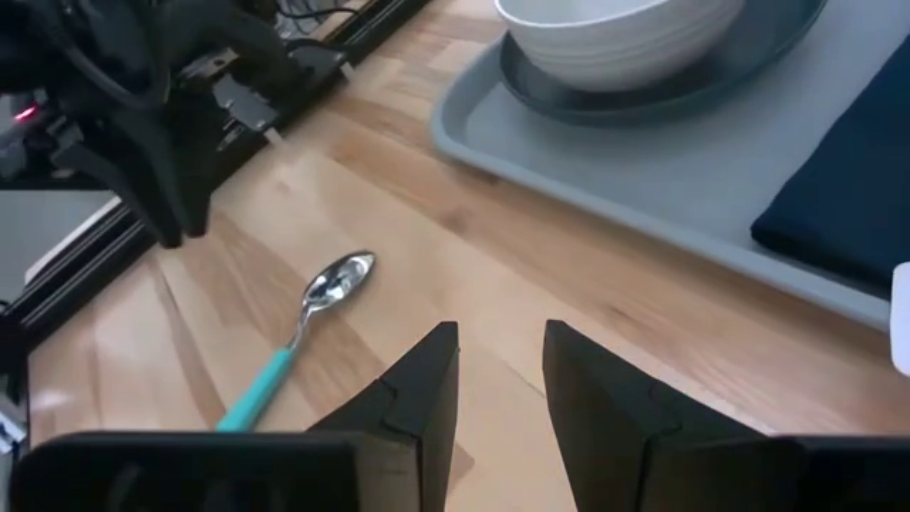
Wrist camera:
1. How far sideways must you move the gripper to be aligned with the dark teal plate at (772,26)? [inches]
7.1 inches right
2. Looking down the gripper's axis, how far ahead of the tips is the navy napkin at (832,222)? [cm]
About 8.8 centimeters
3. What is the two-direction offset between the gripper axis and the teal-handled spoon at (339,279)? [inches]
3.5 inches left and 2.6 inches down
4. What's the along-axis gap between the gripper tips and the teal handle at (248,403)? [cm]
About 12.8 centimeters
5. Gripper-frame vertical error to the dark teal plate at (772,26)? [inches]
3.5 inches up
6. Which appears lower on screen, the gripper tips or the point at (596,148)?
The gripper tips
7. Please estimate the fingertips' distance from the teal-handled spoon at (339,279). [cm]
About 21.7 centimeters
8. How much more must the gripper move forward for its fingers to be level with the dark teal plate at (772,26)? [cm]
About 21.6 centimeters
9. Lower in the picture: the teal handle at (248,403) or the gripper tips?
The teal handle at (248,403)
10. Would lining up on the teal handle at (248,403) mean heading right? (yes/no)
No
